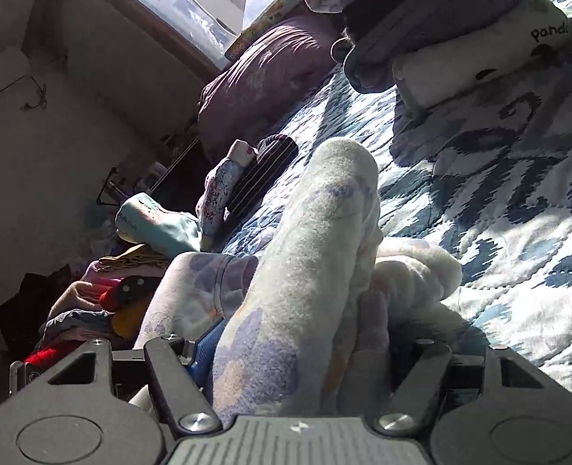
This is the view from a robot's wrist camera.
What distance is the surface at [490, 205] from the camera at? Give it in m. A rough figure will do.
That's 0.17m.
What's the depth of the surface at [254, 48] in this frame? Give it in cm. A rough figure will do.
It's roughly 130cm from the lens.
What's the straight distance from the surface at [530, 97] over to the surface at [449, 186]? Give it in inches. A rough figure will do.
Around 4in, point to point.
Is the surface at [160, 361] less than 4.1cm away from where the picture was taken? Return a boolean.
false
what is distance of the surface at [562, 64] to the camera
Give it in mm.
182mm from the camera.
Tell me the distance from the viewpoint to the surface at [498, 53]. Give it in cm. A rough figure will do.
Maybe 23cm.
